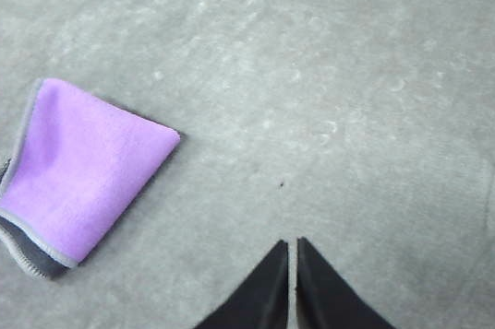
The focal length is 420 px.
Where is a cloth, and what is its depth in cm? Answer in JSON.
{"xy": [85, 155], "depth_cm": 31.6}
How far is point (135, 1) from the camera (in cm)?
45.3
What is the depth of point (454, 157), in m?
0.28
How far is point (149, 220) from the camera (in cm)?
29.9
